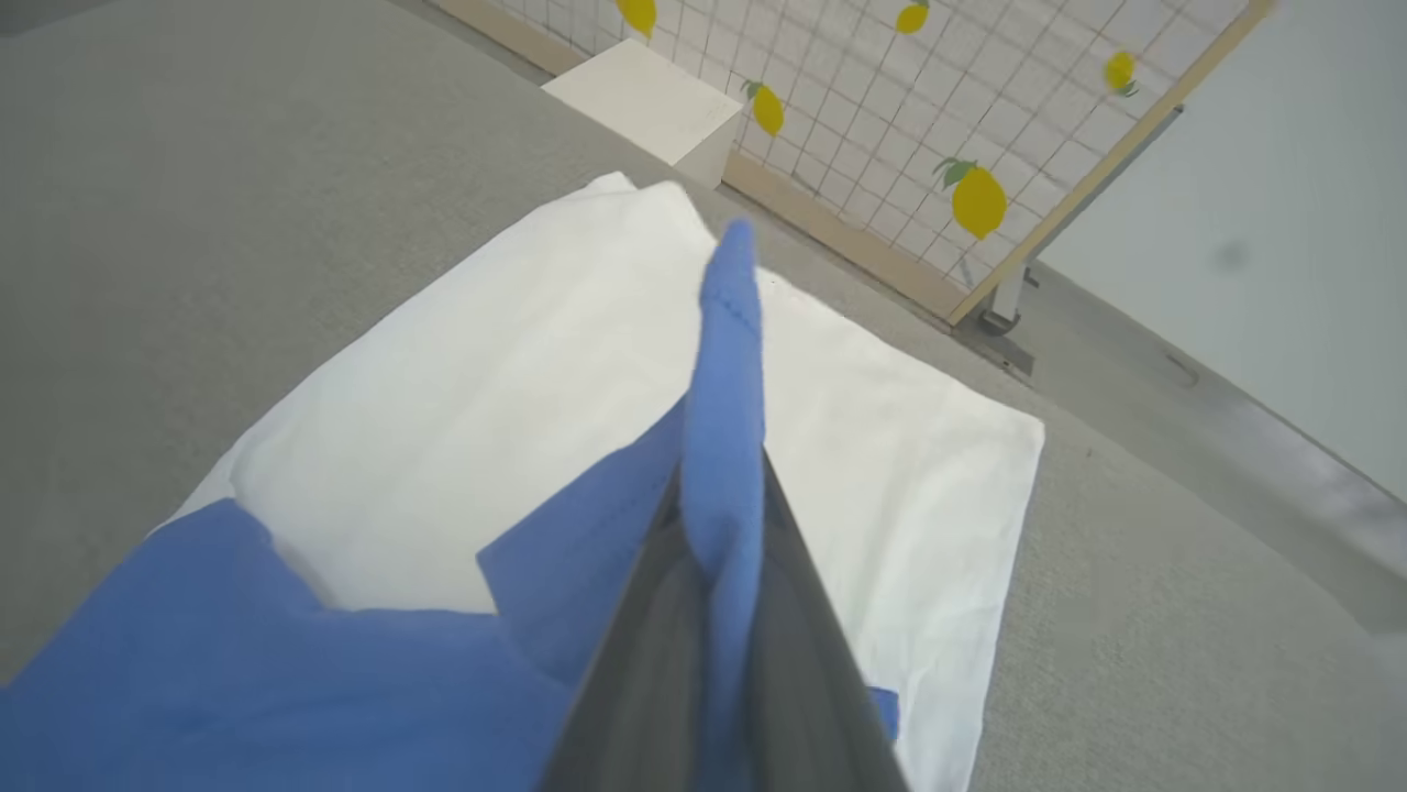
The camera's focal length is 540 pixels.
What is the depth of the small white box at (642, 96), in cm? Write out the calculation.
Real span ~ 25.1 cm
Edge pixels: (585, 61), (729, 149)
Span in the image = sqrt((729 - 585)**2 + (149 - 61)**2) = 169 px
Depth = focal length * real span / span in the image = 540 * 25.1 / 169 = 80.2 cm
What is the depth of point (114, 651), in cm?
17.9
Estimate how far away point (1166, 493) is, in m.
0.36
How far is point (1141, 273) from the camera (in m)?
0.86
